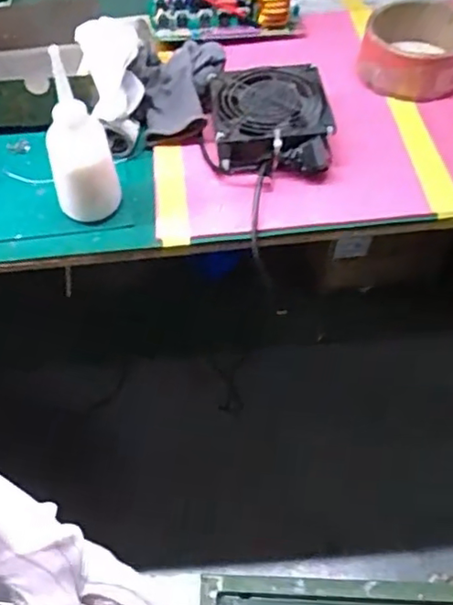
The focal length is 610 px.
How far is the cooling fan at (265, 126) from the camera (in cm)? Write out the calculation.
Edges: (211, 119), (333, 119)
Actual size: about 13.1 cm
Size in pixels = 333 - 211 = 122 px
Depth = focal length * actual size / size in pixels = 610 * 13.1 / 122 = 65.5 cm
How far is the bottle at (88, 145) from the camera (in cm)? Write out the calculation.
Edges: (52, 44), (97, 222)
Actual size: about 17.3 cm
Size in pixels = sqrt((97 - 52)^2 + (222 - 44)^2) = 184 px
Depth = focal length * actual size / size in pixels = 610 * 17.3 / 184 = 57.4 cm
